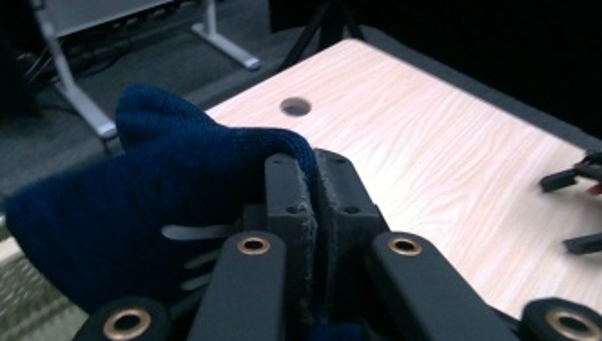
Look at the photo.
(1) depth of the table at (432, 147)
Use centimetres. Return JSON.
Solution: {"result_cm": 59.7}
(2) dist point (140, 38) to the table at (432, 147) in centimetres? Return JSON.
Solution: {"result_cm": 188.9}
(3) Which one is deeper in the image, point (446, 122) or point (559, 207)? Return JSON.
Solution: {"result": "point (446, 122)"}
(4) what is distance of point (539, 104) to the camera
Use centimetres. Return JSON.
Solution: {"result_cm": 150.9}
(5) Tell me how far into the scene point (106, 55) sits, measured from the camera. Use centimetres. Return JSON.
Solution: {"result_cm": 187.7}
(6) Which of point (592, 211) and point (140, 38) is at the front, depth-wise? Return JSON.
Solution: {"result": "point (592, 211)"}
